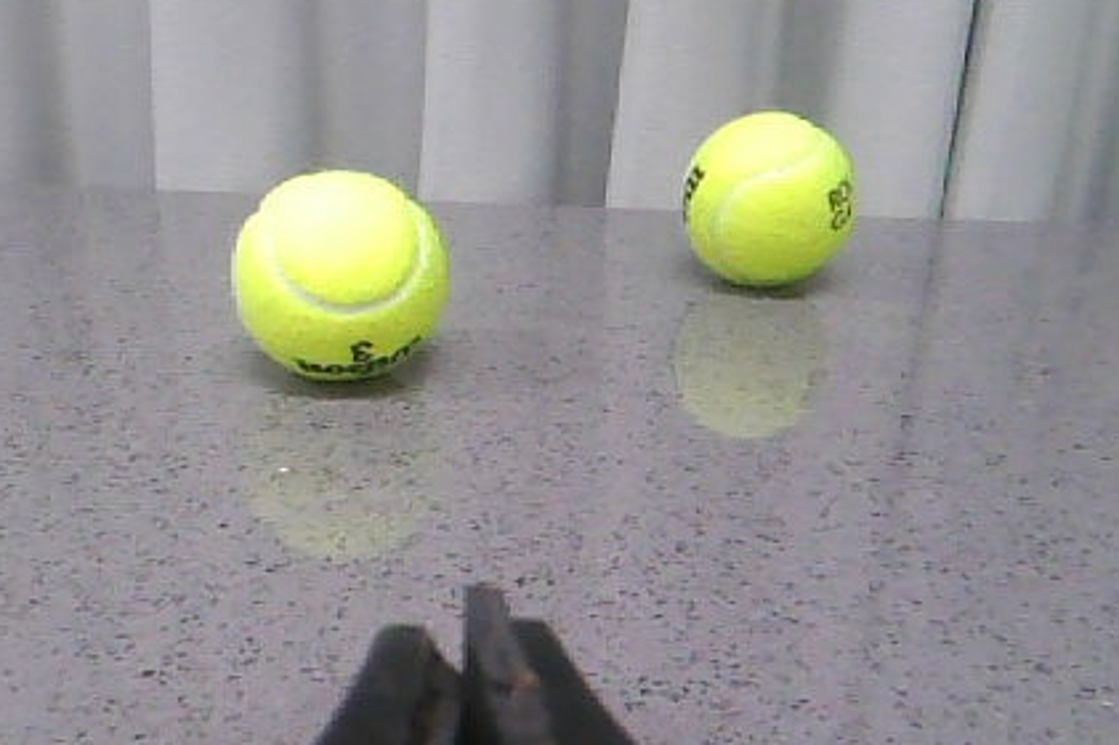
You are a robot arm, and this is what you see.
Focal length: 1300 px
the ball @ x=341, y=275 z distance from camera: 0.372 metres
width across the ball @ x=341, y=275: 0.064 metres
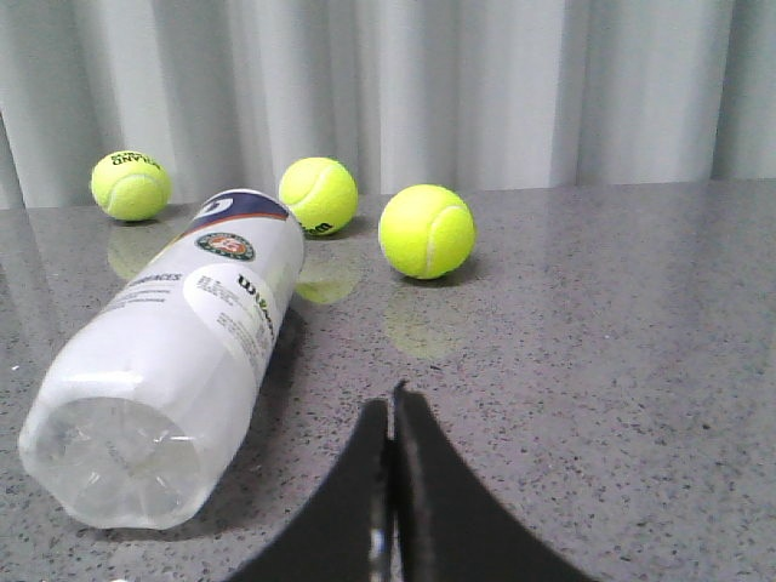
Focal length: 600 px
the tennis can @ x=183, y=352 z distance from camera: 0.209 metres
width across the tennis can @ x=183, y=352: 0.068 metres
